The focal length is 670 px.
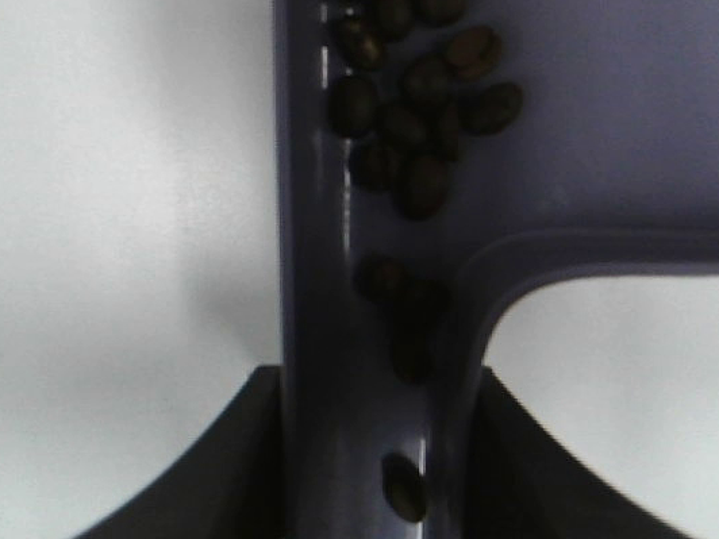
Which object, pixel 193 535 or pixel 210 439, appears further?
pixel 210 439

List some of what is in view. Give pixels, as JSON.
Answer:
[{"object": "coffee beans", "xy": [411, 93]}]

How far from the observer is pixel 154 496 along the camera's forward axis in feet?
0.259

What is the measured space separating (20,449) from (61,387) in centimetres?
1.5

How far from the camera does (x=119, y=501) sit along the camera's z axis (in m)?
0.145

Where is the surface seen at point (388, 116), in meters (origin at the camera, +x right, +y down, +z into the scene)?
(0.005, -0.024, 0.105)

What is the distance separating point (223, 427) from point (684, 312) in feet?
0.356

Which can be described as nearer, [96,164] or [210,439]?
[210,439]

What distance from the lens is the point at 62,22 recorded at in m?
0.124

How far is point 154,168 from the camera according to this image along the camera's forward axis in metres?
0.131

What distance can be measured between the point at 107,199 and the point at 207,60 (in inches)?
1.32

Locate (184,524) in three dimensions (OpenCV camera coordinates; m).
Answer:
(-0.019, 0.027, 0.073)

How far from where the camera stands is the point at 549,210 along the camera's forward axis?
0.114 m

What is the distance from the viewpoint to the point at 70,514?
5.67 inches

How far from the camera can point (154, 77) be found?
12.8 cm

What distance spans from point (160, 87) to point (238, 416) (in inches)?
2.66

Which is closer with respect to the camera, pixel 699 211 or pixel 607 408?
pixel 699 211

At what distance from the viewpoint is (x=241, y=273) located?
0.451 feet
